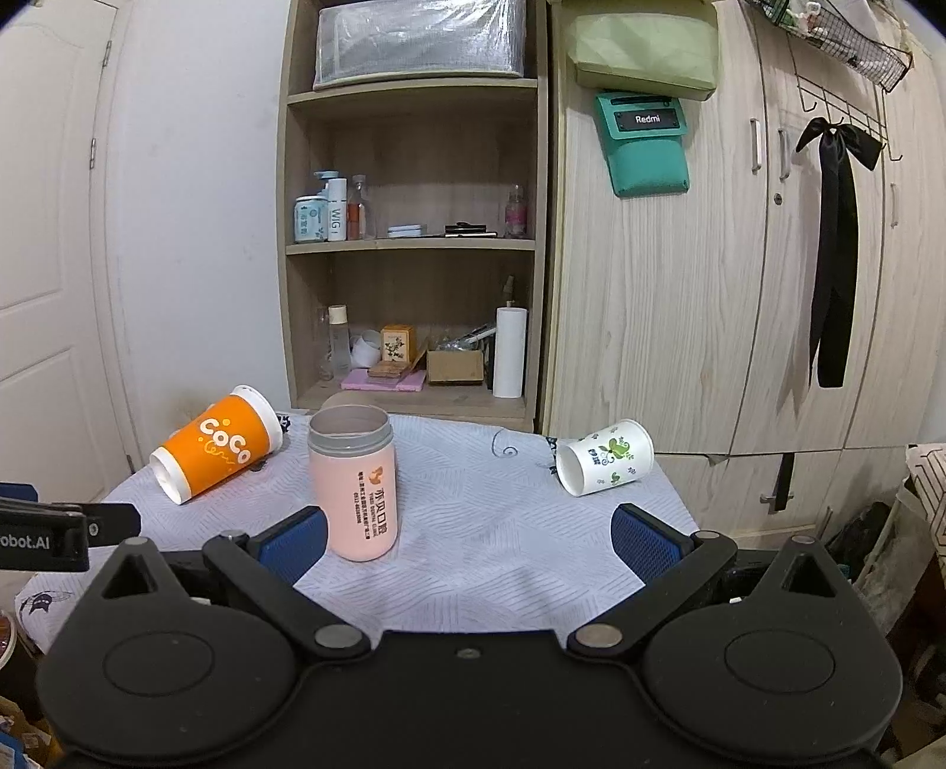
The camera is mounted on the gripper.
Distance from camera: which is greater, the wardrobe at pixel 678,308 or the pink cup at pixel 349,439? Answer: It's the wardrobe.
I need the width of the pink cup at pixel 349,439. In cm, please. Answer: About 5.9 centimeters, judging by the image.
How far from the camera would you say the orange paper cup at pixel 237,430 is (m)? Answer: Its depth is about 0.410 meters.
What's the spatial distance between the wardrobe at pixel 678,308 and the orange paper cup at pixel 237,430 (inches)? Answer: 26.8 inches
